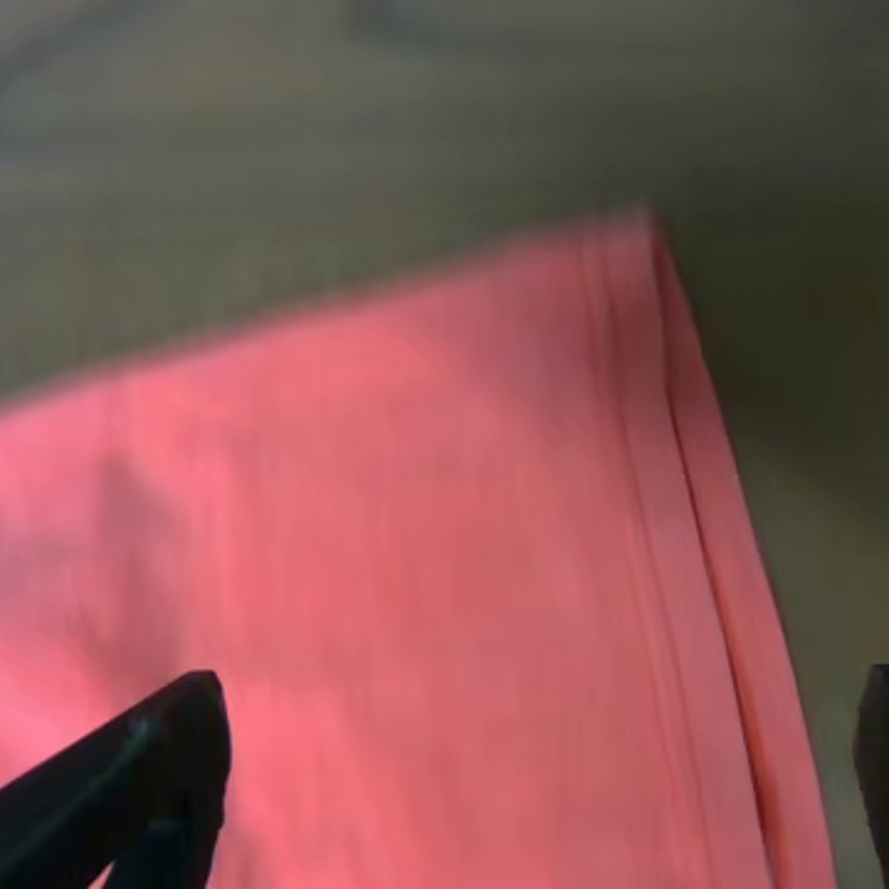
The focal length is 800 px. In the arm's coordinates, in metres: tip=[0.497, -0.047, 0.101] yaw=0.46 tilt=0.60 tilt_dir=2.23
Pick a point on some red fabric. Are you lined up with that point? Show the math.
Red fabric: at (386, 507)
Spot straight below the gripper: (596, 648)
Gap right in the image ≈ -0.055 m
Gap up in the image ≈ 0.035 m
Image right, in the arm's axes = (cos(yaw), sin(yaw)) = (cos(0.46), sin(0.46)) = (0.896, 0.444)
Image up, in the arm's axes = (-sin(yaw), cos(yaw)) = (-0.444, 0.896)
Move = gap right × image right + gap up × image up = -0.055 × (0.896, 0.444) + 0.035 × (-0.444, 0.896) = (-0.065, 0.007) m
New position = tip + move = (0.497, -0.047) + (-0.065, 0.007) = (0.432, -0.040) m
Distance to move = √((-0.065)² + 0.007²) = 0.065 m
Lined up (within 0.02 m)? 0.065 ≥ 0.02, so no
